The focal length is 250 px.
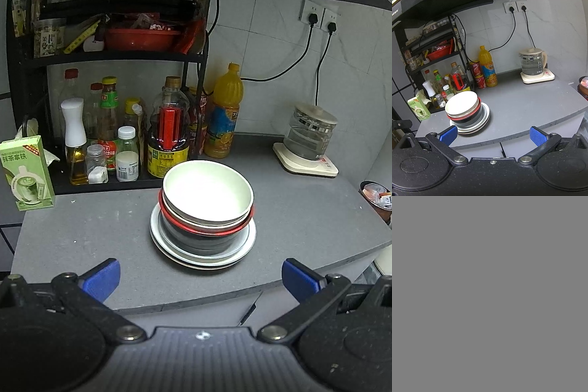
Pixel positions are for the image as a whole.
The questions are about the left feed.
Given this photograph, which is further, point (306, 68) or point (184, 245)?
point (306, 68)

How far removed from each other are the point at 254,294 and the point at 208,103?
491 millimetres

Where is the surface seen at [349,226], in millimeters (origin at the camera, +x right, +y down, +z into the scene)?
(406, 79, 566)

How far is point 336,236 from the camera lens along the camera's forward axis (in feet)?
1.740

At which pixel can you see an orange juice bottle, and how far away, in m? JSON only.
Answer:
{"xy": [225, 112], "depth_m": 0.625}

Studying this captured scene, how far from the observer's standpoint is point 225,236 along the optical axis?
14.34 inches

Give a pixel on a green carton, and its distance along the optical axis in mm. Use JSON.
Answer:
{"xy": [27, 174], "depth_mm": 407}

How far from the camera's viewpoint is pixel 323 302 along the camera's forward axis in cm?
7.1

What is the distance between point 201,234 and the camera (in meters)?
0.352

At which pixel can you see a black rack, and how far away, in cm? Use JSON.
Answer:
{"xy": [112, 55], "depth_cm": 38.8}

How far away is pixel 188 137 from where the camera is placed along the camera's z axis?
0.538 metres

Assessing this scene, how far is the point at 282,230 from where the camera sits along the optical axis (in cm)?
52.5

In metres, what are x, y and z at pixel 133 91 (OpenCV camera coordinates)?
(-0.166, -0.276, 0.601)

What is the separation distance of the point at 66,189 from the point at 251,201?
40.3 centimetres

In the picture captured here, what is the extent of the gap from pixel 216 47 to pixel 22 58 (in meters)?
0.477

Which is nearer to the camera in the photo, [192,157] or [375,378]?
[375,378]

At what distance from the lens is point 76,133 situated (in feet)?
1.512

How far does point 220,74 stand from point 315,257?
0.533 m

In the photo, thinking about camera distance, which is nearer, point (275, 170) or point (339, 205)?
point (339, 205)

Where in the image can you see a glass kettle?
[309,135]

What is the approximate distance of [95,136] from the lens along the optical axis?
51.5cm
